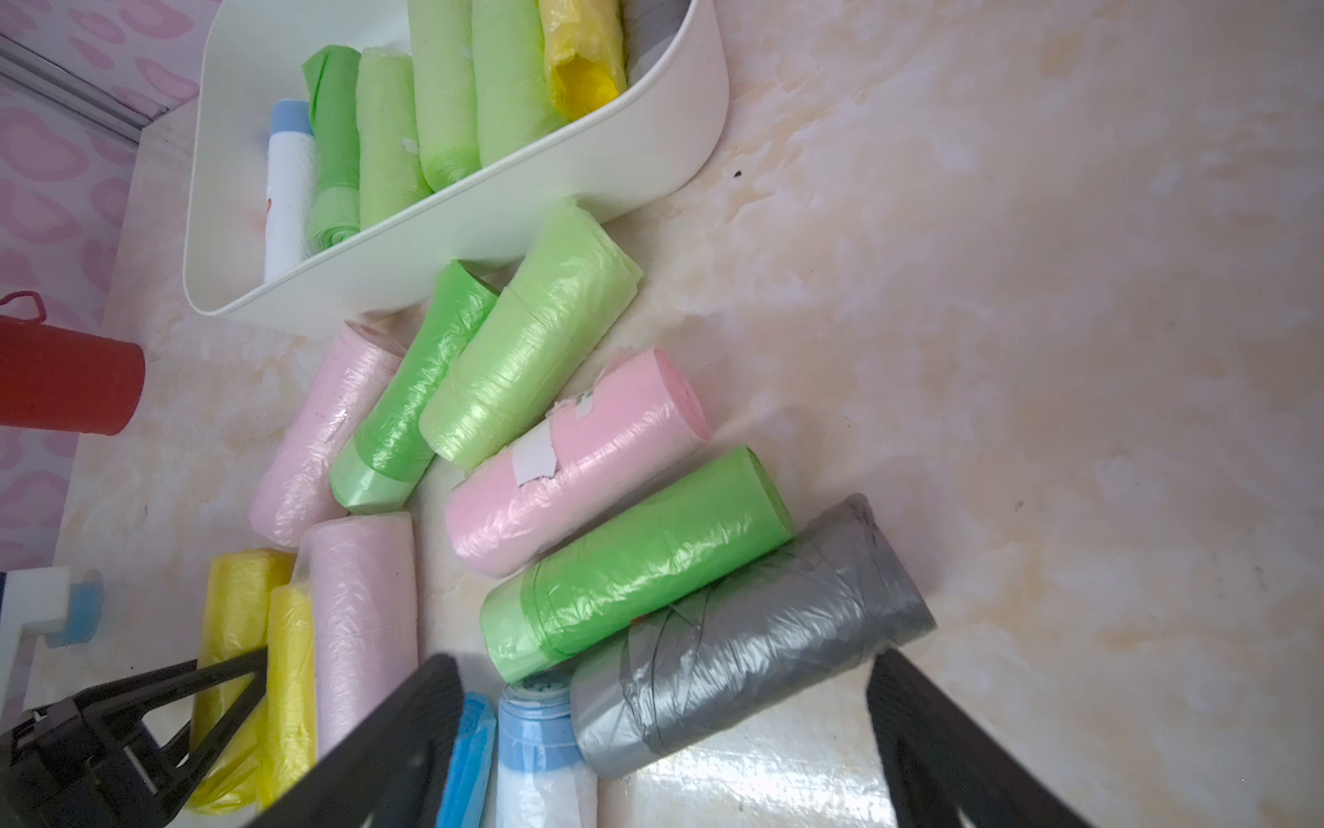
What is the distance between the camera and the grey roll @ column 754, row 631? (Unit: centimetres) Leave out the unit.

17.3

